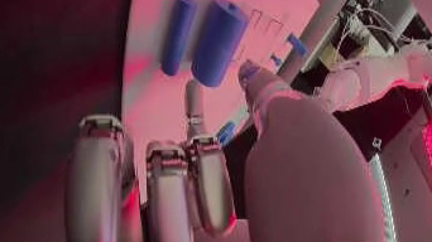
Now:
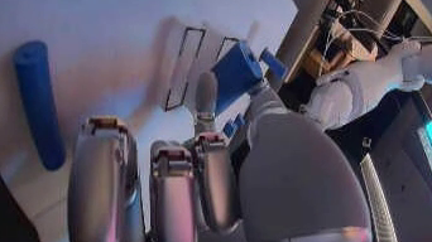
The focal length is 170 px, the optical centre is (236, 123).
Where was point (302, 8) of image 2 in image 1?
[323, 1]
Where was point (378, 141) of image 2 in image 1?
[388, 144]
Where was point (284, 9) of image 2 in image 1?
[308, 3]
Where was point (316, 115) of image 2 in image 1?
[326, 97]
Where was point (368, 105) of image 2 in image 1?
[374, 94]
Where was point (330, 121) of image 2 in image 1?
[338, 103]
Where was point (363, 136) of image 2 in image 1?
[373, 136]
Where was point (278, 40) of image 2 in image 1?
[301, 28]
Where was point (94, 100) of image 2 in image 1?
[194, 41]
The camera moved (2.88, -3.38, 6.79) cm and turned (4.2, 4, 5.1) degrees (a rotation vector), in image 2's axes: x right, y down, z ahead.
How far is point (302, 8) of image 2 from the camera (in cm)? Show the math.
Match in image 1: (323, 1)
Lens distortion: too large to triangulate
Depth by eye ≈ 31.4 cm
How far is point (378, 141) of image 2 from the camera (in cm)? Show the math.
Match in image 1: (388, 144)
Lens distortion: too large to triangulate
Depth by eye ≈ 241.4 cm
